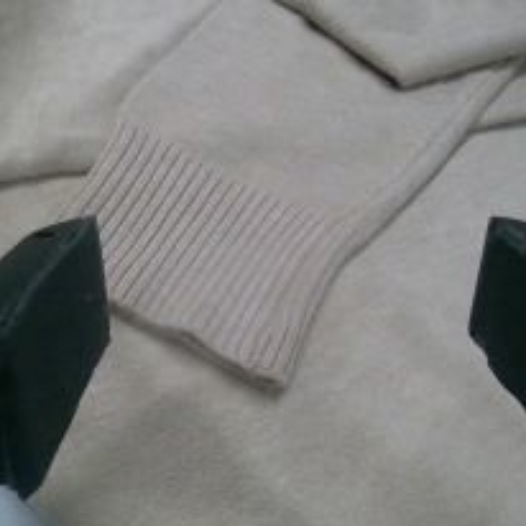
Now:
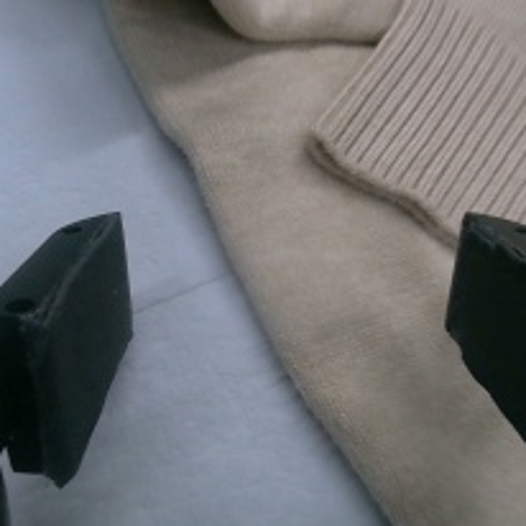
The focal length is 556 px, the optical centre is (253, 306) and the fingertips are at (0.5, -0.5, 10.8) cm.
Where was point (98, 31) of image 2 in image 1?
out of view
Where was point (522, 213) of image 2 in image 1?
[206, 297]
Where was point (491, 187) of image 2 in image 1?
[183, 281]
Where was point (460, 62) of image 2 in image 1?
[160, 181]
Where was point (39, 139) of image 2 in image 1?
out of view
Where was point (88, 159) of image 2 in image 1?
out of view
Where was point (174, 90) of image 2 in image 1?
out of view
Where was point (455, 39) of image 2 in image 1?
[156, 163]
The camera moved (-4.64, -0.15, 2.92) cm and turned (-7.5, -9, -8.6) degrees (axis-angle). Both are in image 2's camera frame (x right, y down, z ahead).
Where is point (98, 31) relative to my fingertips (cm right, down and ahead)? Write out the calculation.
Match in image 1: out of view, so can't triangulate
Depth ≈ 14.0 cm
Right of the camera = (x - centre x) * depth / focal length = (98 - 253) * 14.0 / 556 = -3.9 cm
Down from the camera = (y - centre y) * depth / focal length = (31 - 306) * 14.0 / 556 = -6.9 cm
Offset = (right, down, depth) - fingertips = (-3.9, -6.9, 14.0) - (0.5, -0.5, 10.8) = (-4.4, -6.4, 3.2) cm
If I closed now, would that point be between the fingertips? no
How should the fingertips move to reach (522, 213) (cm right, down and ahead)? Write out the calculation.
Match in image 1: (206, 297)
Lens distortion: small
Corrected for the turn = (206, 297) rotated by (7.5, 9, 8.6) degrees = (301, 223)
Shift in x = 301 - 522 = -221 px
Pixels from centre = 301 - 253 = 48 px
Depth = (focal length * move right - pixels from centre * move ahead) / shift = (556 * (-4.64) - 48 * 2.92) / (-221) = (-2579.84 - 140.16) / (-221) = -2720 / (-221) = 12.3 cm
Right of the camera = (x - centre x) * depth / focal length = (522 - 253) * 12.3 / 556 = 6.0 cm
Down from the camera = (y - centre y) * depth / focal length = (213 - 306) * 12.3 / 556 = -2.1 cm
Offset = (right, down, depth) - fingertips = (6.0, -2.1, 12.3) - (0.5, -0.5, 10.8) = (5.5, -1.6, 1.5) cm
If I closed now, would that point be between the fingertips? no
